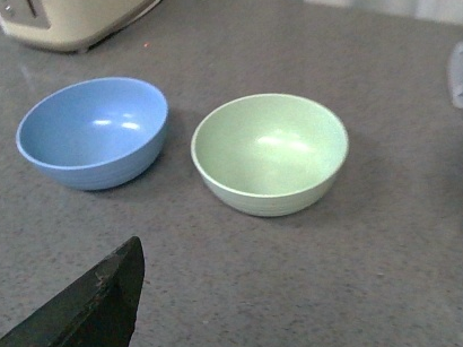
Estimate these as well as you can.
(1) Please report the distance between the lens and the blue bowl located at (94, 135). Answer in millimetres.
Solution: 467mm
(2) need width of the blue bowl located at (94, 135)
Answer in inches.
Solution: 5.2in
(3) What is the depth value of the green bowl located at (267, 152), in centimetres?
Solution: 44.9cm
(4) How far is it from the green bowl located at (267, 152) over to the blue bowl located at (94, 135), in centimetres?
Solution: 18.2cm
